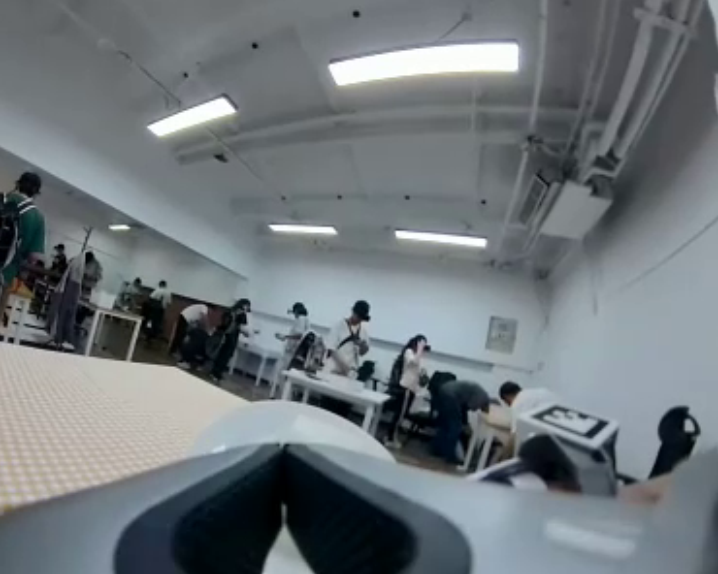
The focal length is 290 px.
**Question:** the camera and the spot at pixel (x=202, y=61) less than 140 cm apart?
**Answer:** No

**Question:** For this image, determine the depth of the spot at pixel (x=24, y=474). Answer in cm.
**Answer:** 16.9 cm

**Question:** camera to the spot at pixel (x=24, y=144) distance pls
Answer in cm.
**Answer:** 168.0 cm

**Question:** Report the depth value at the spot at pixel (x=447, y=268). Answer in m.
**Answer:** 5.152 m

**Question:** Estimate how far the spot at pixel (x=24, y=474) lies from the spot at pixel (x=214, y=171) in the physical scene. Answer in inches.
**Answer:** 193.2 in

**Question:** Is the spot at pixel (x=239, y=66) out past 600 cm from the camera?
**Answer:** No

